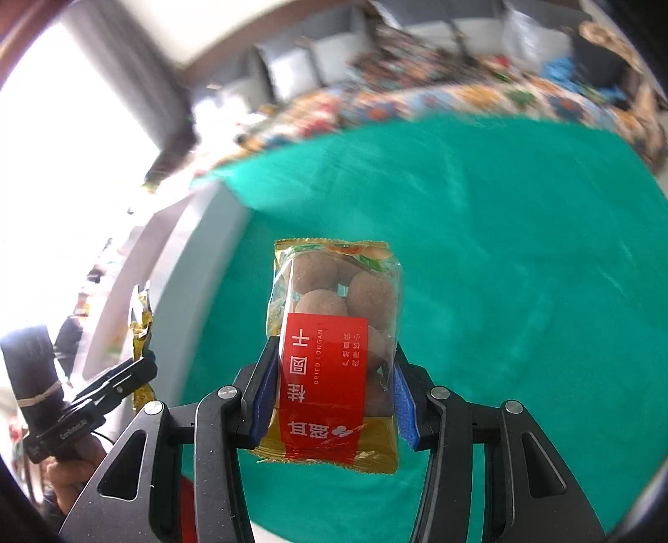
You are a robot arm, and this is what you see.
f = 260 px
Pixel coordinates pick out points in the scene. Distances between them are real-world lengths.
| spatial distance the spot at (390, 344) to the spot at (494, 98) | 86.9 centimetres |
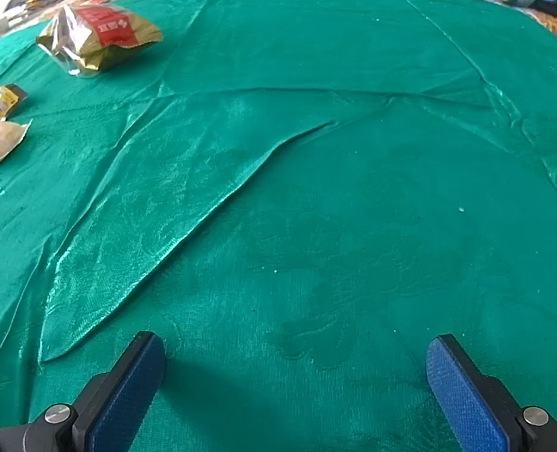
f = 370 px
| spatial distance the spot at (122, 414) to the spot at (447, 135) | 20.7 centimetres |
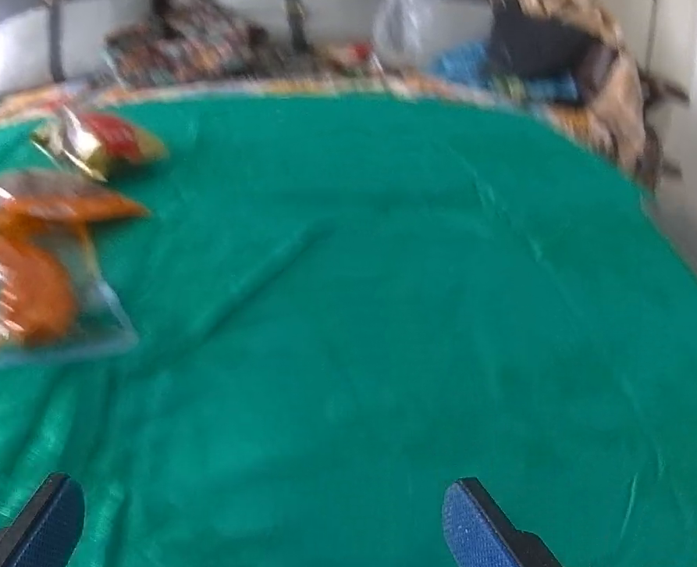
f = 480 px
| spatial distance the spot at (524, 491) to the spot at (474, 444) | 2.9 centimetres |
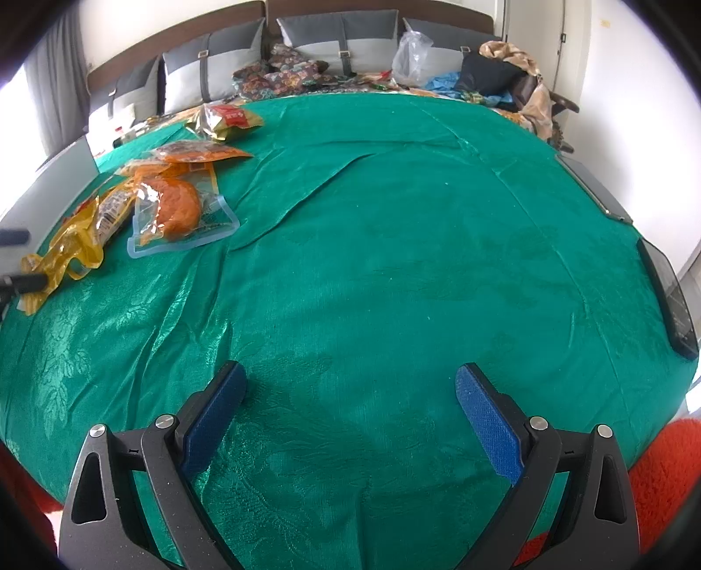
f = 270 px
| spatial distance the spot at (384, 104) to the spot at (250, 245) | 44.0 centimetres |
